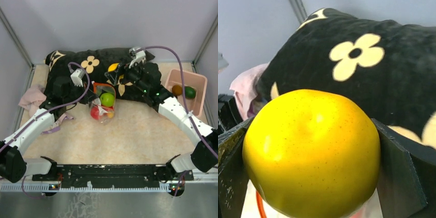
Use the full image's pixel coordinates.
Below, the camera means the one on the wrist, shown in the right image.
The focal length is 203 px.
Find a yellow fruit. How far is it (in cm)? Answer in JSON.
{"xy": [311, 167], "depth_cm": 8.6}
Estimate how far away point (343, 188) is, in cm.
8.8
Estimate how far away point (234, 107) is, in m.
0.254
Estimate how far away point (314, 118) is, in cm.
9.9
